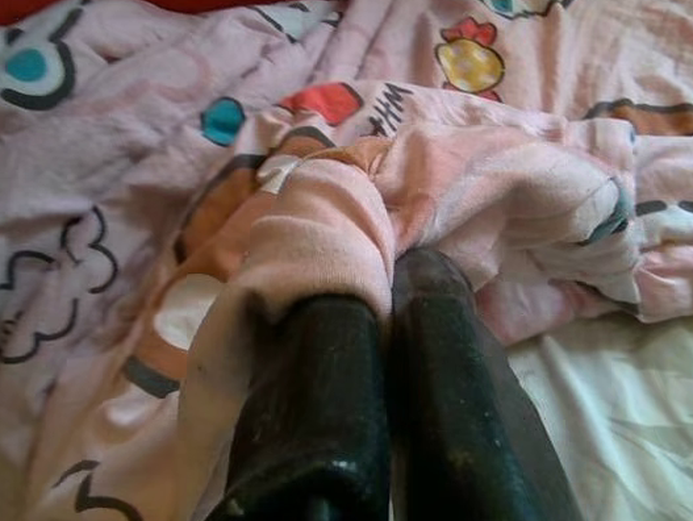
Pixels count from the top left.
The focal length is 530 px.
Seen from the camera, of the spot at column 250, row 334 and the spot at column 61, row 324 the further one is the spot at column 61, row 324.
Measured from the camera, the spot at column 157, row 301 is 292 mm away.
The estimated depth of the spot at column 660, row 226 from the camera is 362 mm.
